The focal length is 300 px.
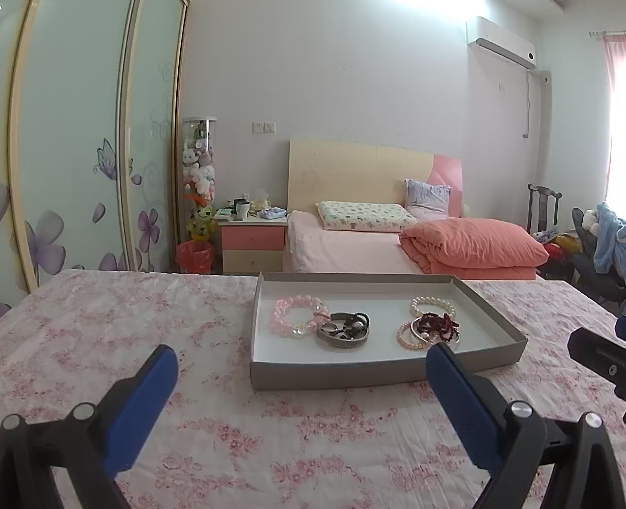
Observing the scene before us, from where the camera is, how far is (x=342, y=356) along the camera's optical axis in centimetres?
31.9

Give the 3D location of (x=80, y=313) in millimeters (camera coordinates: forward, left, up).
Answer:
(335, 335, -82)

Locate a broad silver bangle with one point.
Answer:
[343,339]

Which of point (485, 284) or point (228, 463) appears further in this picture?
point (485, 284)

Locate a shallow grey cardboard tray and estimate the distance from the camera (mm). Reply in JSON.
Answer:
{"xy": [372, 371], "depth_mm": 264}

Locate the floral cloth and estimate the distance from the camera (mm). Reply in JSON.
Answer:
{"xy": [255, 460], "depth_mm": 187}

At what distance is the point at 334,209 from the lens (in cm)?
204.8

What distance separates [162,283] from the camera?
0.45 m

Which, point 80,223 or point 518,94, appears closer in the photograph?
point 80,223

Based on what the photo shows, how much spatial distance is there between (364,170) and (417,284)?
1.93 meters

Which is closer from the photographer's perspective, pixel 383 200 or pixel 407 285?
pixel 407 285

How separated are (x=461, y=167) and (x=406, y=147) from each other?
0.58 meters

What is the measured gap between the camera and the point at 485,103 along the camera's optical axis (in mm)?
2239

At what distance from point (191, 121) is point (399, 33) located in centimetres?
184.6

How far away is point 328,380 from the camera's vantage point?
0.863 ft

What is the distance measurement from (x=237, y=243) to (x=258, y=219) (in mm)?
220

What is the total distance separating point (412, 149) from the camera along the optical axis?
231.8cm

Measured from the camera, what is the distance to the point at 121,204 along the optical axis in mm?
1320

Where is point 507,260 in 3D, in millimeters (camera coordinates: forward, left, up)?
(1224, -931, -22)

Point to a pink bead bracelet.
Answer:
(291,320)

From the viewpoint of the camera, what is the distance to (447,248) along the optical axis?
1218 millimetres
